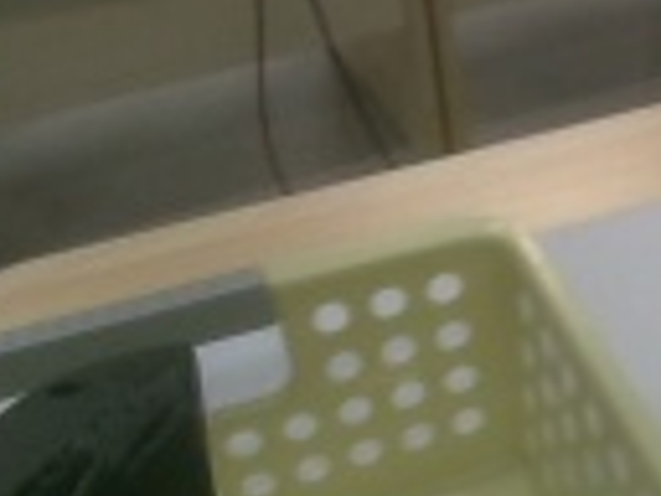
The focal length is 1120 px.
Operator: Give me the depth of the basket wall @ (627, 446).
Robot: 22.9 cm
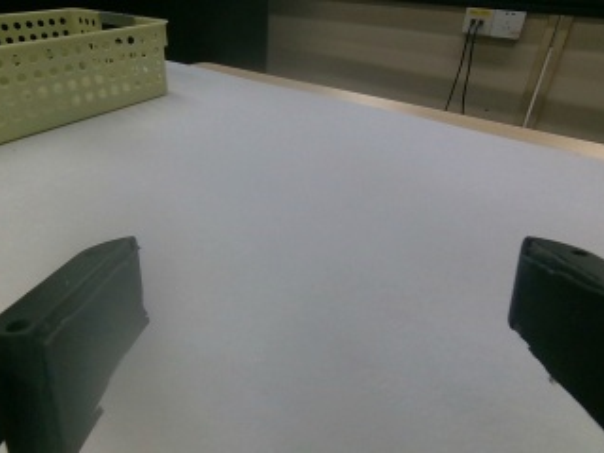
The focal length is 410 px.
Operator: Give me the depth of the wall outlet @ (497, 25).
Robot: 126.3 cm
